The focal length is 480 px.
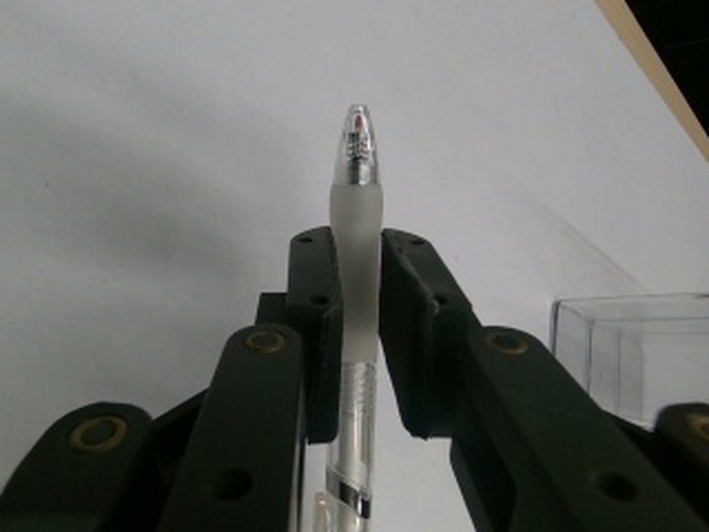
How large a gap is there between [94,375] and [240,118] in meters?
0.083

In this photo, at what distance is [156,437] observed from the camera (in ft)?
0.200

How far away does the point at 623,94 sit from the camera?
1.183 ft

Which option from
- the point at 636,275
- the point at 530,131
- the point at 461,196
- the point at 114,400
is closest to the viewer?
the point at 114,400

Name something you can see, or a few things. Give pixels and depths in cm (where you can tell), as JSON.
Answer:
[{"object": "box", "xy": [676, 342], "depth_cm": 23.0}, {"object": "clear pen", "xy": [357, 200]}]

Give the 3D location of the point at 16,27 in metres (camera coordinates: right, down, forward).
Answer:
(-0.079, -0.056, 0.107)

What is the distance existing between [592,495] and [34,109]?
0.424 ft

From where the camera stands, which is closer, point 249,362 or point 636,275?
point 249,362

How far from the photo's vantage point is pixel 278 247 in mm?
149

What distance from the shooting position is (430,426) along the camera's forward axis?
0.085m

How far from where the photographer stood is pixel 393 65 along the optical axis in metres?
0.193

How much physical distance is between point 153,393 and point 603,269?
28.1cm

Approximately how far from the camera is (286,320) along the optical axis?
3.15 inches

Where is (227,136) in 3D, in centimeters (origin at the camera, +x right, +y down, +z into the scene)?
(-3.8, -3.8, 14.1)

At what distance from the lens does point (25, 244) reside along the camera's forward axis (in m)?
0.104

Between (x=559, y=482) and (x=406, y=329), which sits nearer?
(x=559, y=482)

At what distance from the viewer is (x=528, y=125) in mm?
261

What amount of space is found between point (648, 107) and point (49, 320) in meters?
0.441
